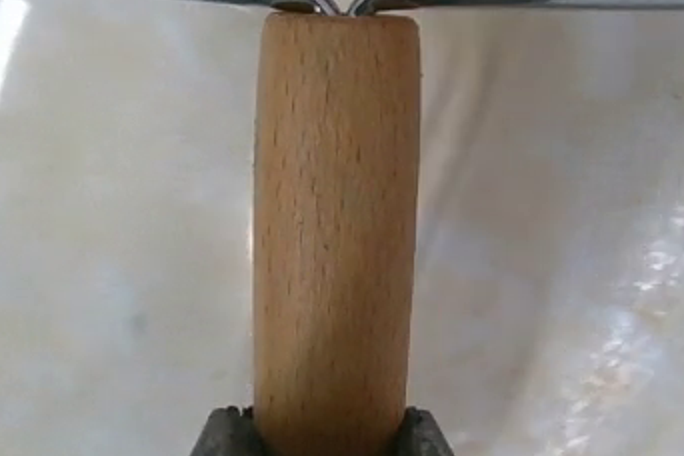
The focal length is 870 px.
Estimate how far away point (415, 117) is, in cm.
11.4
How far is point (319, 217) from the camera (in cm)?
11.2
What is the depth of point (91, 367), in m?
0.238
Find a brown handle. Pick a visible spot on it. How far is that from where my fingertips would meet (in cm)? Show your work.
Where the fingertips would meet: pixel (335, 429), depth ≈ 14.9 cm
Brown handle: pixel (337, 63), depth ≈ 10.7 cm
Forward = object depth − fingertip depth = 10.7 − 14.9 = -4.2 cm
Right of the fingertips ≈ 0.1 cm
Down from the fingertips ≈ -5.1 cm
Distance = √(forward² + right² + down²) = √((-4.2)² + 0.1² + (-5.1)²) = 6.6 cm
